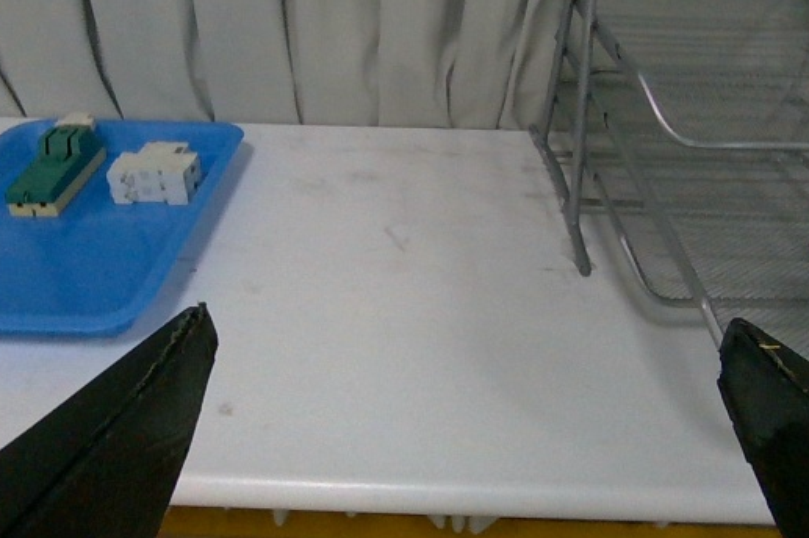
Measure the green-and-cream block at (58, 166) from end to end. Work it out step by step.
True span ≈ 12.0 cm
Endpoints: (21, 217), (91, 124)
Span in pixels = √((91 − 21)² + (217 − 124)²) = 116 px
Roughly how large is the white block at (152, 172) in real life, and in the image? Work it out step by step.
True span ≈ 8.5 cm
Endpoints: (108, 171), (201, 174)
Span in pixels = √((201 − 108)² + (174 − 171)²) = 93 px
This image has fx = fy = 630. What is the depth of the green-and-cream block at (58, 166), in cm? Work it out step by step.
Distance = focal length × true span / span in pixels = 630 × 12.0 / 116 = 65.2 cm
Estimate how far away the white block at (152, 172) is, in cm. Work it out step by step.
Distance = focal length × true span / span in pixels = 630 × 8.5 / 93 = 57.6 cm
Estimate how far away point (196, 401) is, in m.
0.094
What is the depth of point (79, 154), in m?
0.626
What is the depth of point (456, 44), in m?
0.691
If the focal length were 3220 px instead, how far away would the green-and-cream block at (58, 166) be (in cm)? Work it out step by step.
Distance = focal length × true span / span in pixels = 3220 × 12.0 / 116 = 333.1 cm
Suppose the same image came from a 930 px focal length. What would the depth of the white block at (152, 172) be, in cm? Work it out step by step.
Distance = focal length × true span / span in pixels = 930 × 8.5 / 93 = 85.0 cm
